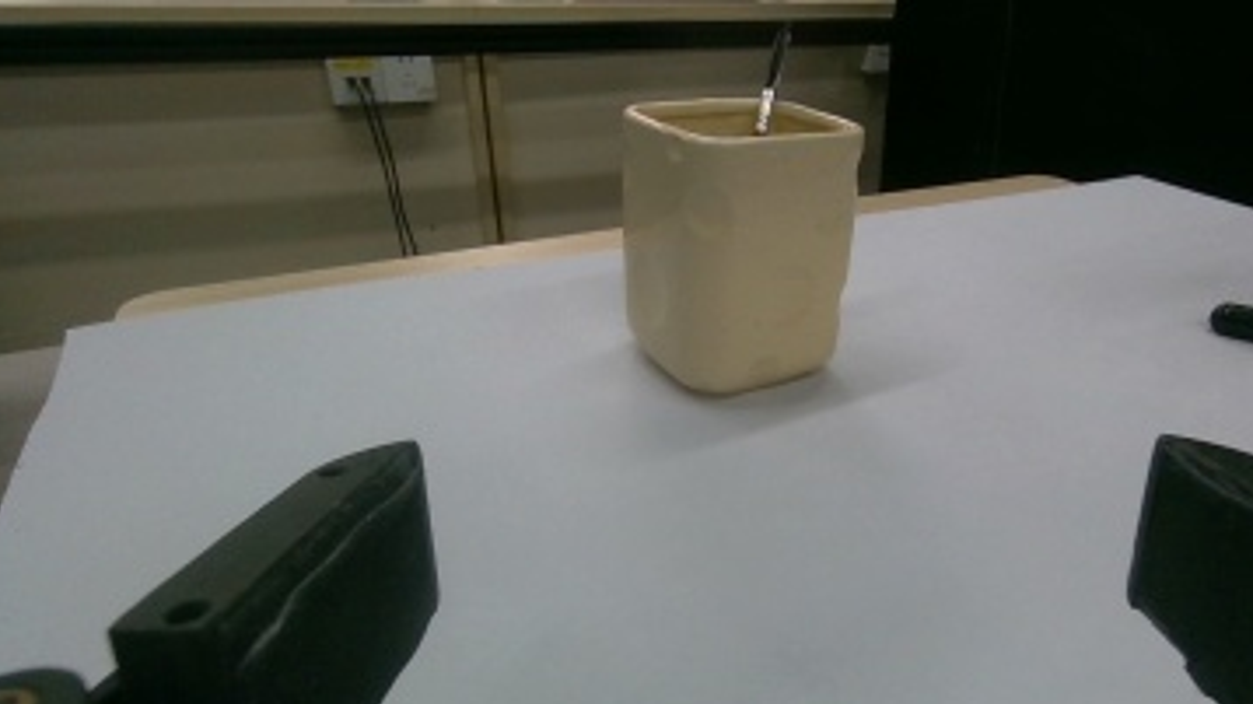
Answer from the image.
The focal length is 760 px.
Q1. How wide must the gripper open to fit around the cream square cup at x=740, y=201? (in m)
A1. 0.096 metres

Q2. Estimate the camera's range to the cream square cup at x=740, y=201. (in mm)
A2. 279 millimetres

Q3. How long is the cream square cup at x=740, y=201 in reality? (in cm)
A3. 13.5 centimetres

